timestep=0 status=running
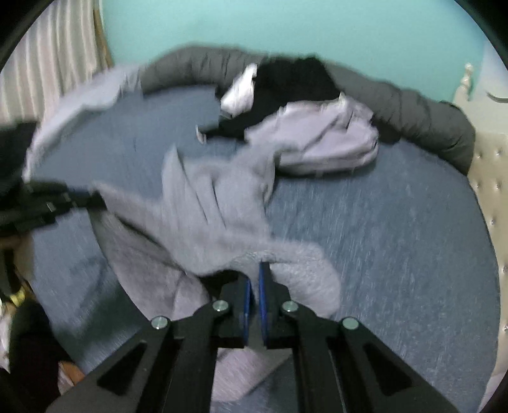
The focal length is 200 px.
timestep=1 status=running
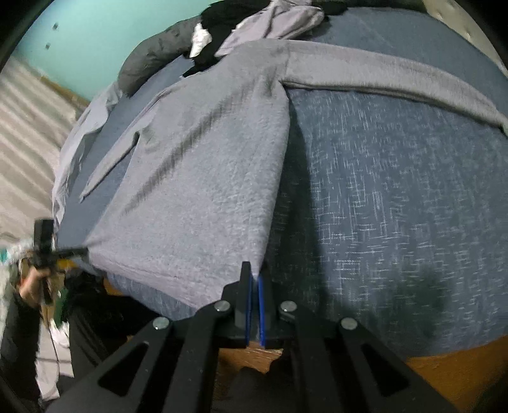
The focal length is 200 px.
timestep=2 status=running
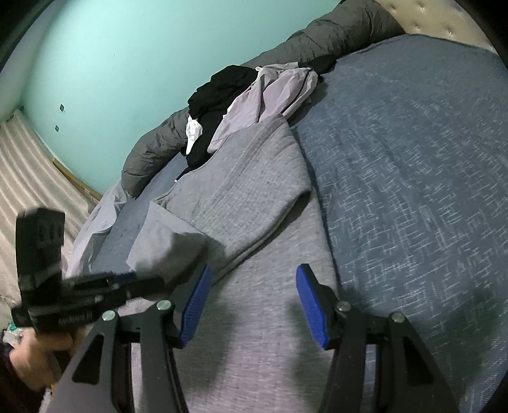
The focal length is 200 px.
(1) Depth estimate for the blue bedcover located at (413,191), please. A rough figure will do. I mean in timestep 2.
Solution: 142 mm
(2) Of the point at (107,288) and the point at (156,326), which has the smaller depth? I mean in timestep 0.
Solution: the point at (156,326)
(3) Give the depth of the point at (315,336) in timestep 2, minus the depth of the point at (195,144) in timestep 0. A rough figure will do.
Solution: -442 mm
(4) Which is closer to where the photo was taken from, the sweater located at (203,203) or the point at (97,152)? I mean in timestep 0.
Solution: the sweater located at (203,203)
